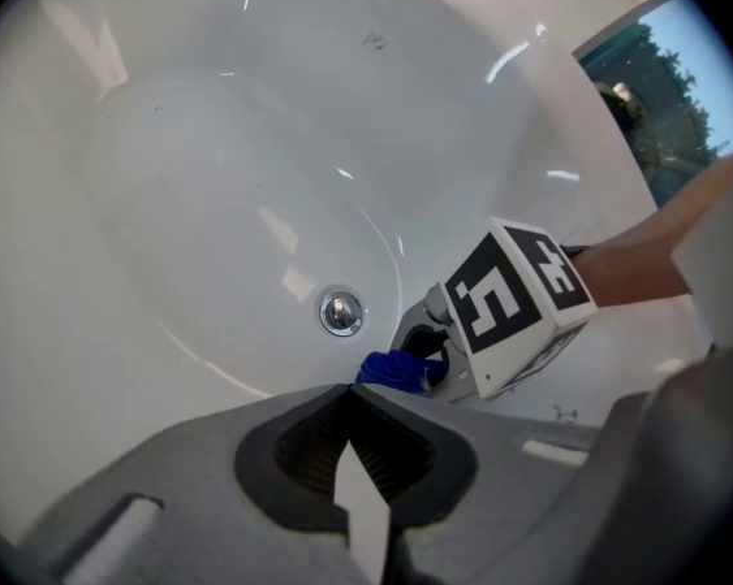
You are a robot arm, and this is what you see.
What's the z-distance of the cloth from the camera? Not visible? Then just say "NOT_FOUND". 6.9 inches.
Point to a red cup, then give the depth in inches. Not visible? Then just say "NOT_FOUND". NOT_FOUND
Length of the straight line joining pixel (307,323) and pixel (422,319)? 6.1 inches.
